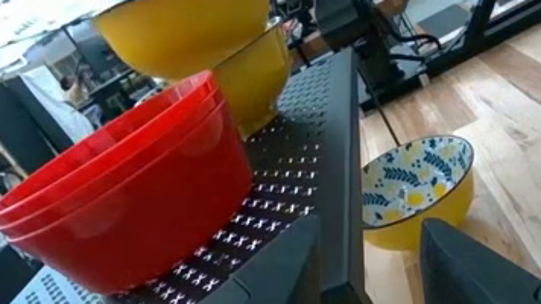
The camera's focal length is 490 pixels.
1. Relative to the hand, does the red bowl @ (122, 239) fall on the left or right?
left
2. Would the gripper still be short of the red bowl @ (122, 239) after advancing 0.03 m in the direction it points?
yep
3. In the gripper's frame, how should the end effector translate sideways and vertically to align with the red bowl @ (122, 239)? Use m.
0.09 m to the left / 0.04 m down
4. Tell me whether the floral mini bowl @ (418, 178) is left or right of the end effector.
right
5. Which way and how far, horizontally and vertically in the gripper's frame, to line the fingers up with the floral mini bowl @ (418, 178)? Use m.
0.06 m to the right / 0.11 m down
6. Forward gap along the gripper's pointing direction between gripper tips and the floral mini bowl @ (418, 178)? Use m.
0.30 m
